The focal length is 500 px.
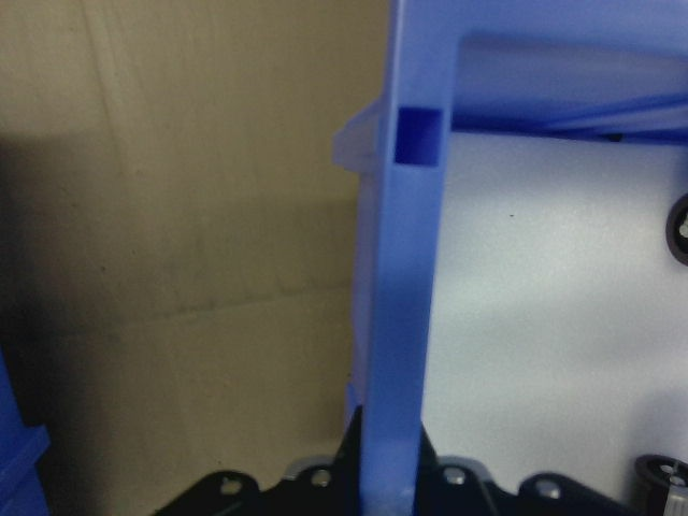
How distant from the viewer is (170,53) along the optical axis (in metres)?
0.275

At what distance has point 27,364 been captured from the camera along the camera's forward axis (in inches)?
11.78

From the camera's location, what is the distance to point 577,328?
0.764 ft

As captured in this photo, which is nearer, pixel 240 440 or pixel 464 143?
pixel 464 143

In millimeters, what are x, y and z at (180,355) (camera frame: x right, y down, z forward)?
(-106, 61, 312)

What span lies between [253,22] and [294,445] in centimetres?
23.7

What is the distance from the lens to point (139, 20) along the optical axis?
0.270 meters

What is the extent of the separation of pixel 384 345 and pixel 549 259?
15.0 cm

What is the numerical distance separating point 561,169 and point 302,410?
0.217m

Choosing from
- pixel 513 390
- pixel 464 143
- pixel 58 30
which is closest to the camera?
pixel 464 143

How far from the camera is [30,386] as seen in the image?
302mm

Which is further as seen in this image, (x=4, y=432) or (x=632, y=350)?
(x=4, y=432)

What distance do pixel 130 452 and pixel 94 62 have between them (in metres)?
0.237

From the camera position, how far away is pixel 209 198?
293 millimetres

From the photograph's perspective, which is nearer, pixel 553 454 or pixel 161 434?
pixel 553 454

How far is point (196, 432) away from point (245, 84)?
0.220 m

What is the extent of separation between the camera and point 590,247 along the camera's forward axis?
0.223m

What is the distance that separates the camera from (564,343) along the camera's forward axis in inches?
9.21

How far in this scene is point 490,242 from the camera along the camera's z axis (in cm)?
21.8

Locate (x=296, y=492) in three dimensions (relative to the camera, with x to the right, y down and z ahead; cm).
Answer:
(-1.2, 5.4, 11.4)

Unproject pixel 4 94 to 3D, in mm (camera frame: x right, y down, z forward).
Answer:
(-186, -89, 268)

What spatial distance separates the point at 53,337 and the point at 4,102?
13.6 cm

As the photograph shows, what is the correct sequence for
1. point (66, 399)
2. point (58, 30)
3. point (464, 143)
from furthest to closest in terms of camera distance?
point (66, 399), point (58, 30), point (464, 143)
